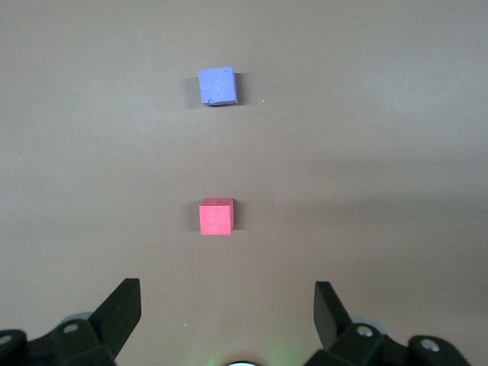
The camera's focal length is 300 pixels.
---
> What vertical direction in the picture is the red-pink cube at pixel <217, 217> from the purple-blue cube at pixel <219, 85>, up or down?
Down.
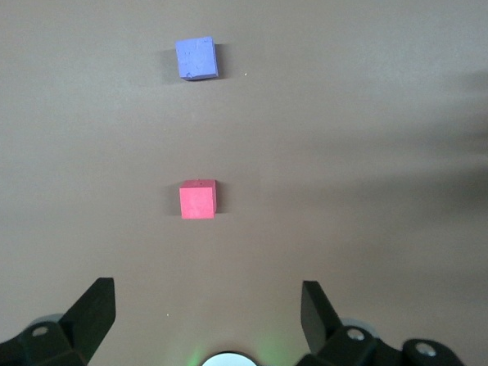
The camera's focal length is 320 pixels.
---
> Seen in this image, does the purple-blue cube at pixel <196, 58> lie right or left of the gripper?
Left.
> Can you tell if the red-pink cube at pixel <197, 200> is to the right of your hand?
No.
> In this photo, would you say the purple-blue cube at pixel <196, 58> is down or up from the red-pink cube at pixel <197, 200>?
Up.
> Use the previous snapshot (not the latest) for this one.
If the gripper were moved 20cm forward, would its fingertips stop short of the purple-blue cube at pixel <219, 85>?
Yes.
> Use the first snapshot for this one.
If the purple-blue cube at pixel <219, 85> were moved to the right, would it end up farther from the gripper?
No.
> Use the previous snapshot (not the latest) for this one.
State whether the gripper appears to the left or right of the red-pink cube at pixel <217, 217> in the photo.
Right.
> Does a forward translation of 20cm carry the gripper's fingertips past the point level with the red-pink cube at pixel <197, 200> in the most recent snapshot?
No.
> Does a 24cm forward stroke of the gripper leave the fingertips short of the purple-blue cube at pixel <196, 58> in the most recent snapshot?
Yes.
